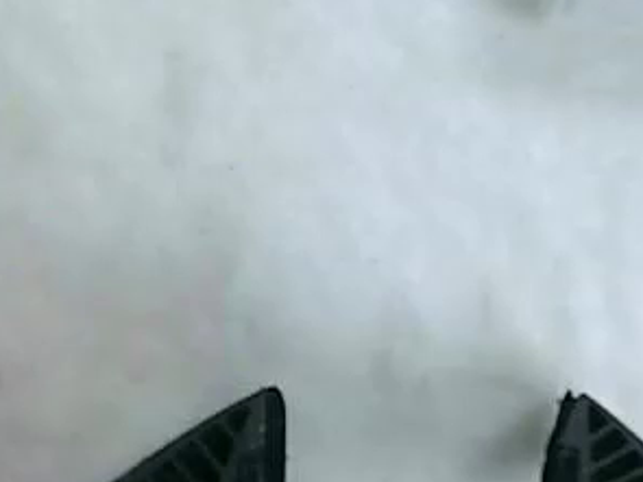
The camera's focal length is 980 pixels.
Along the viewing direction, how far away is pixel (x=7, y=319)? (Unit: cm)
12.2 cm
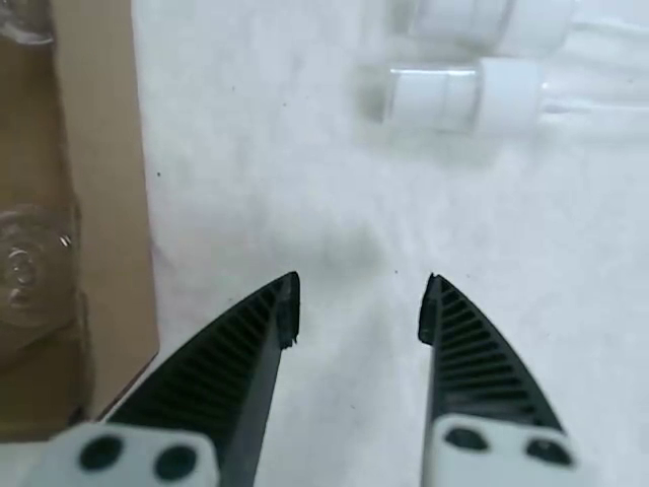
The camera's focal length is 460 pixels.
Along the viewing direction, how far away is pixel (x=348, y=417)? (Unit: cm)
15.0 cm
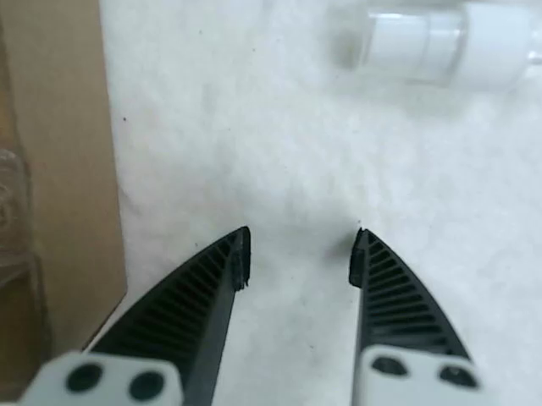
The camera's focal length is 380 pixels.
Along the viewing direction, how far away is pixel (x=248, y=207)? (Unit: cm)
12.1 cm
